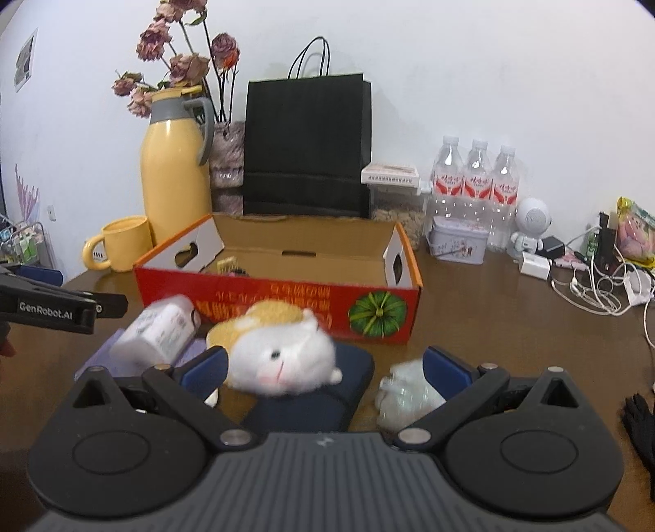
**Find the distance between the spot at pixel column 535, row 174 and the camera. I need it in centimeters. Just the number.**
52.7

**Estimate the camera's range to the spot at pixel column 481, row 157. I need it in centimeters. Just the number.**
53.2

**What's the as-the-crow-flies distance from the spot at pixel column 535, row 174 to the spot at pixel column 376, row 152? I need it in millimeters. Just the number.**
365

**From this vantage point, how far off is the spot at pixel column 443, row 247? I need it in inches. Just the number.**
20.6

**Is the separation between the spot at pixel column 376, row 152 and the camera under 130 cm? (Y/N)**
Y

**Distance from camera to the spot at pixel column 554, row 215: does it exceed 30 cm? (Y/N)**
Y

